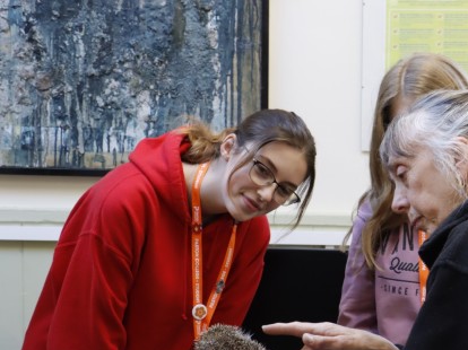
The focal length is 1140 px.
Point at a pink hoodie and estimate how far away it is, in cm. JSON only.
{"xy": [380, 292], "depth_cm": 202.2}
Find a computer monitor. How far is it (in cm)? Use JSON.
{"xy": [295, 297], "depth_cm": 233.3}
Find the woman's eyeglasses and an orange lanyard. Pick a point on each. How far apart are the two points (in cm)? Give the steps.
Woman's eyeglasses: pixel (270, 178), depth: about 192.2 cm
Orange lanyard: pixel (196, 255), depth: about 193.4 cm
Difference in the image plane: about 18.2 cm
Depth difference = 193.4 - 192.2 = 1.2 cm
Distance = sqrt(difference in the image plane^2 + depth difference^2) = sqrt(18.2^2 + 1.2^2) = 18.2 cm
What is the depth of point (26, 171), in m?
2.514
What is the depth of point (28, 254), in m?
2.536
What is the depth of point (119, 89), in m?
2.519
